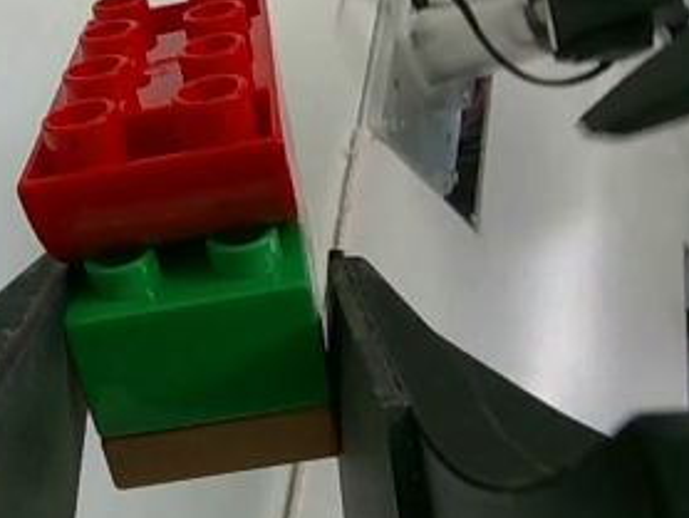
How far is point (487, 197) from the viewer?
25.58 inches

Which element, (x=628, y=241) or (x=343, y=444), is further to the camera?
(x=628, y=241)

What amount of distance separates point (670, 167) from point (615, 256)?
211 mm

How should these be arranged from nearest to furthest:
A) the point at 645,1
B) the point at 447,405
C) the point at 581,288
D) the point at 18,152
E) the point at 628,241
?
the point at 447,405 → the point at 18,152 → the point at 645,1 → the point at 581,288 → the point at 628,241

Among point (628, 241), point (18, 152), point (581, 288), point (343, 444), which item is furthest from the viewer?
point (628, 241)

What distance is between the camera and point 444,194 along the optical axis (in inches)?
23.73

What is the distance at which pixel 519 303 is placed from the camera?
66.1 cm

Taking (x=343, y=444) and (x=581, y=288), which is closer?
(x=343, y=444)

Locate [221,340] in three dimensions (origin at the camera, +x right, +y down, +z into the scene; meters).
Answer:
(-0.015, 0.010, 0.118)

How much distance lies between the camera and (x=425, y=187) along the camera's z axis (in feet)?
1.92

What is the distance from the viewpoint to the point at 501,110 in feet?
2.26

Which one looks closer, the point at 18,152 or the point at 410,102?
the point at 18,152

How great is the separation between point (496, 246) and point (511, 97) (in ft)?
0.41

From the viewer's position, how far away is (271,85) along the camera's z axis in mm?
123

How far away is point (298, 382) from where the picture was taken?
0.312 ft

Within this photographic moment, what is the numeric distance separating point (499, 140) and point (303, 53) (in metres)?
0.21

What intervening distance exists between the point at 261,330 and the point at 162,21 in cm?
6.1

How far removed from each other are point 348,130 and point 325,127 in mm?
21

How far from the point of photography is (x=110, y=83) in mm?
120

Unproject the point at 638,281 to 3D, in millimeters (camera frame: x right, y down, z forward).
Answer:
(248, 17, 859)

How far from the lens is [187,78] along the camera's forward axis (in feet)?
0.41

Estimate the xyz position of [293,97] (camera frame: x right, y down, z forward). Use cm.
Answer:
(-2.7, -8.4, 49.8)

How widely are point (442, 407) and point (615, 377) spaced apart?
2.382ft
